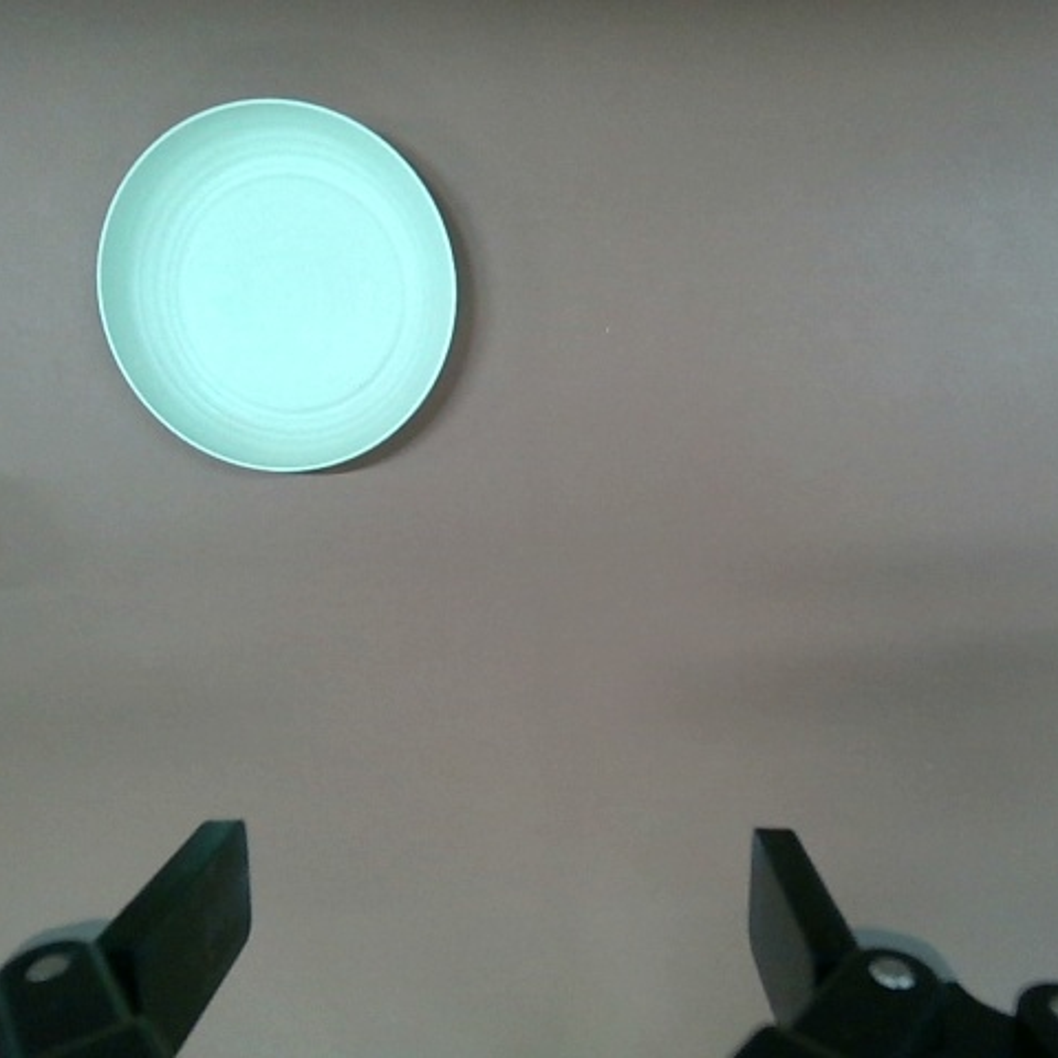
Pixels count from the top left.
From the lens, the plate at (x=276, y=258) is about 54.9 cm away.
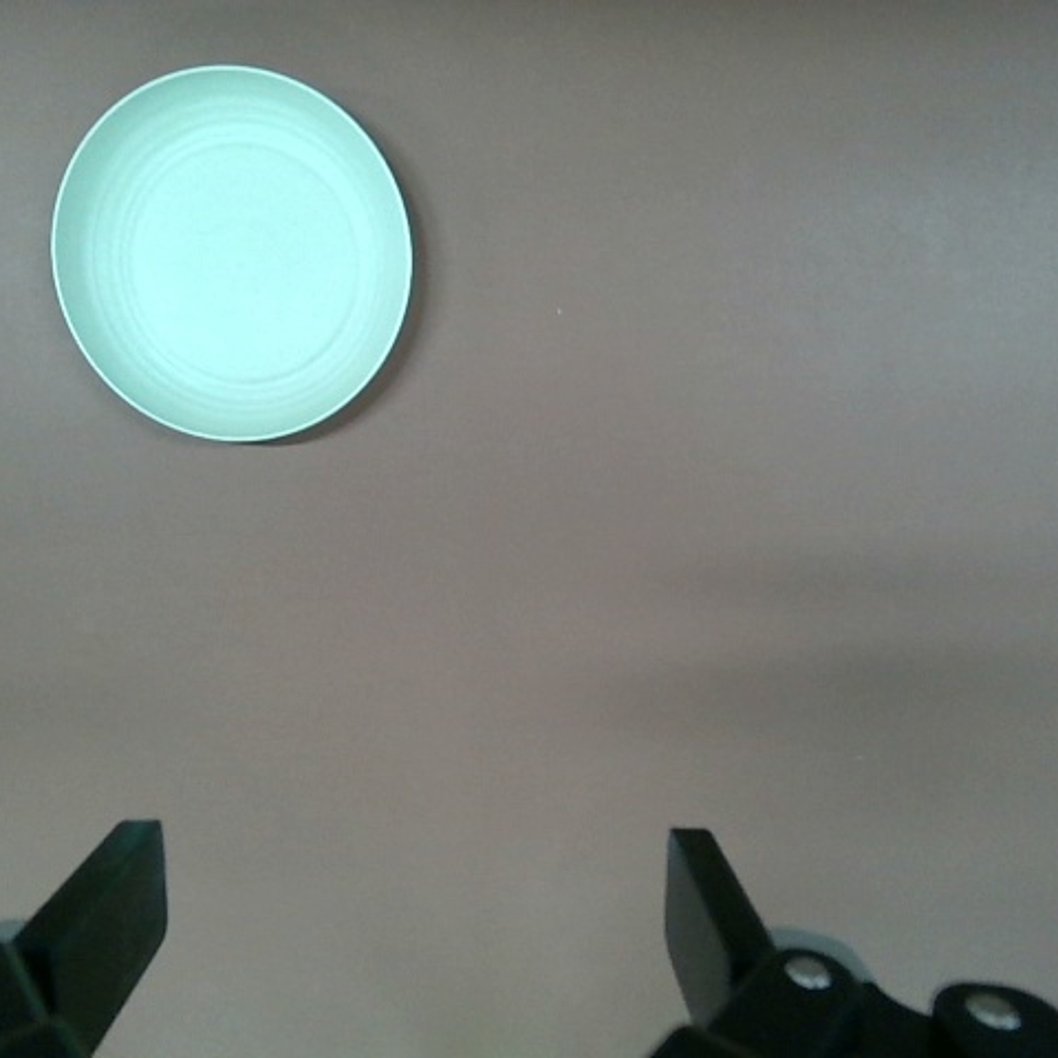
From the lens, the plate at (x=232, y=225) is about 54.8 cm away.
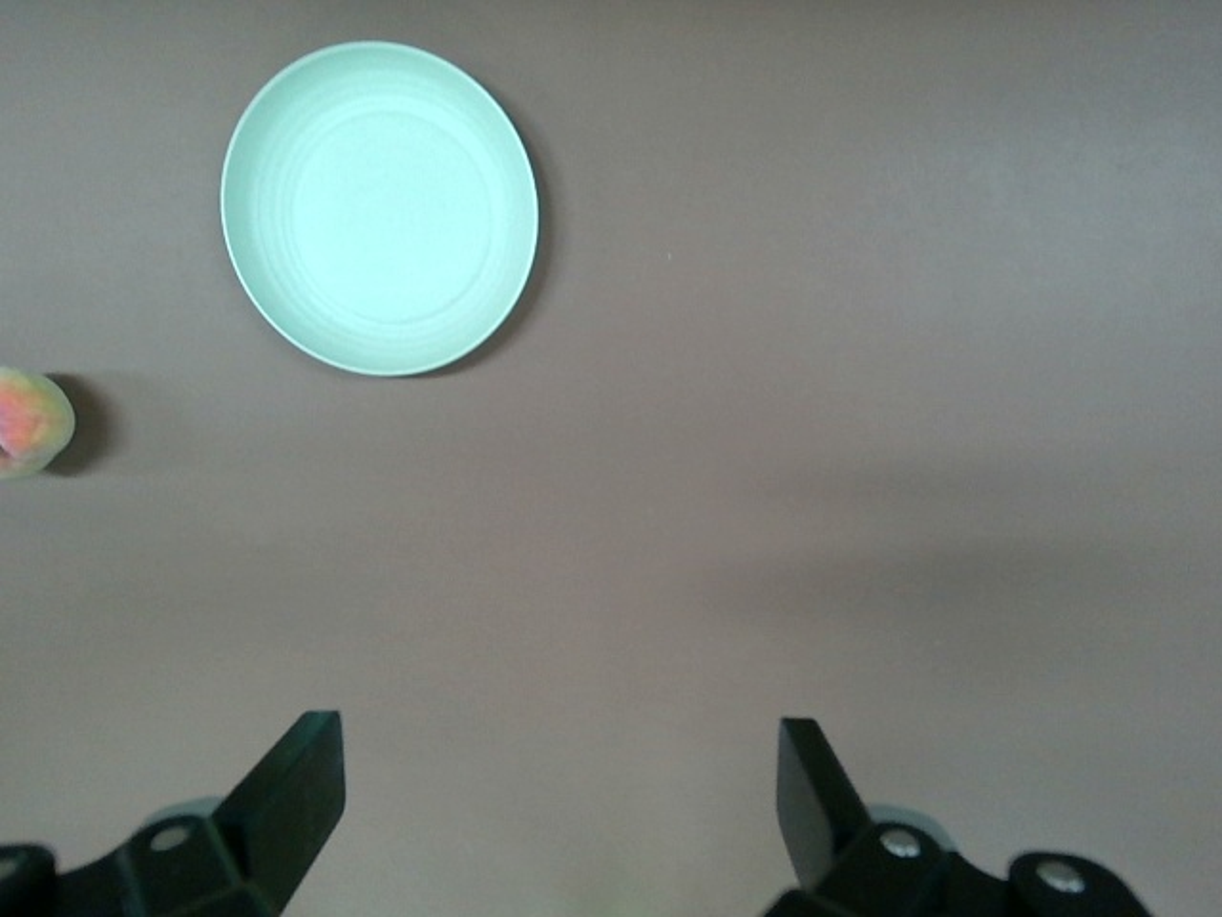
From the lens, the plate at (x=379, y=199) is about 54.1 cm away.
